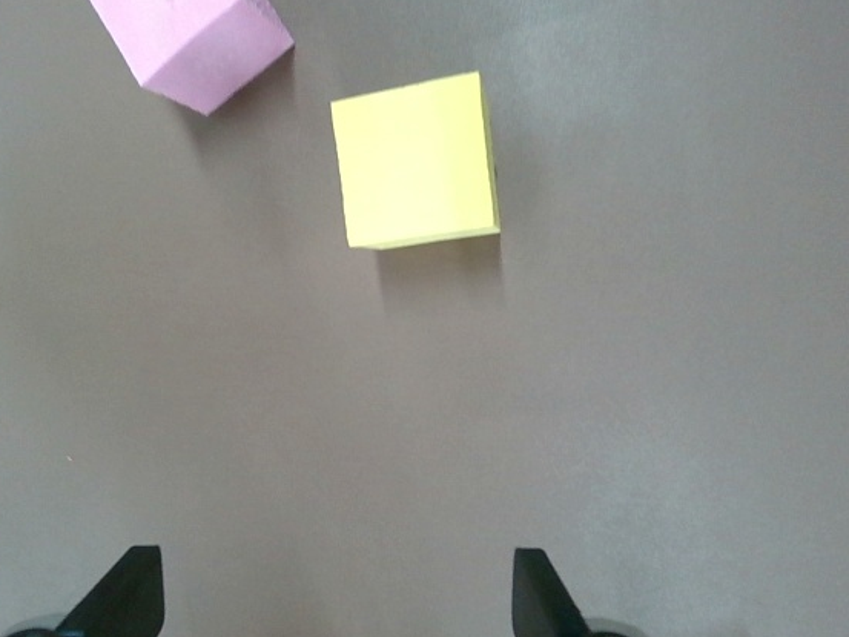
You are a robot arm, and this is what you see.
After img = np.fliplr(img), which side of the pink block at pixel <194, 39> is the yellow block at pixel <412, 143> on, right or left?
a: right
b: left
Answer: b
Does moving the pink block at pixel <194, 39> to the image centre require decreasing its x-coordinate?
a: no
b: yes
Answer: a
